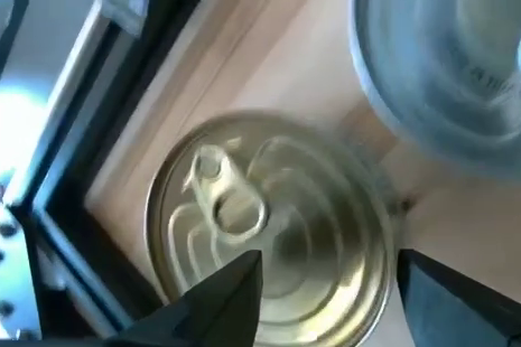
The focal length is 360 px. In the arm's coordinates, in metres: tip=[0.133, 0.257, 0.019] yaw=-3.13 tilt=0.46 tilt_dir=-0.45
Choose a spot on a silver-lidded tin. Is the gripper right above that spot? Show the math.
Silver-lidded tin: at (288, 246)
Spot straight below the gripper: (335, 267)
Error right in the picture: about -0.015 m
Error up in the picture: about 0.006 m
Picture right, in the arm's axes = (cos(yaw), sin(yaw)) = (cos(-3.13), sin(-3.13)) = (-1.000, -0.012)
Picture up, in the arm's axes = (-sin(yaw), cos(yaw)) = (0.012, -1.000)
Move = error right * picture right + error up * picture up = -0.015 * (-1.000, -0.012) + 0.006 * (0.012, -1.000) = (0.015, -0.006) m
New position = tip + move = (0.133, 0.257) + (0.015, -0.006) = (0.148, 0.251) m
Length of the move = sqrt(0.015^2 + (-0.006)^2) = 0.016 m
Lined up (within 0.02 m)? 0.016 < 0.02, so yes
